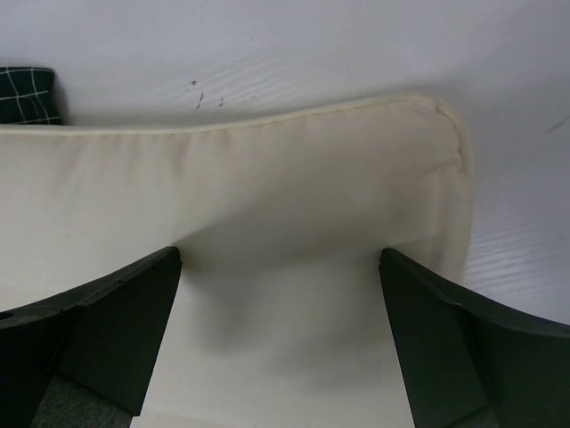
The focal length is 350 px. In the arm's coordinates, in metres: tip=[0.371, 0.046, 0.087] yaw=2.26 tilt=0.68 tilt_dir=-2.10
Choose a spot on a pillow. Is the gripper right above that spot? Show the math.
Pillow: pixel (280, 209)
Where the gripper would land: (283, 251)
Offset right in the picture ≈ -0.002 m
Offset up in the picture ≈ 0.018 m
Picture right, in the arm's axes = (cos(yaw), sin(yaw)) = (cos(2.26), sin(2.26)) = (-0.636, 0.772)
Picture up, in the arm's axes = (-sin(yaw), cos(yaw)) = (-0.772, -0.636)
Move = offset right · picture right + offset up · picture up = -0.002 · (-0.636, 0.772) + 0.018 · (-0.772, -0.636) = (-0.013, -0.013) m
Goal = tip + move = (0.371, 0.046) + (-0.013, -0.013) = (0.358, 0.033) m
Length of the move = √((-0.013)² + (-0.013)²) = 0.018 m
Lined up (within 0.02 m)? 0.018 < 0.02, so yes
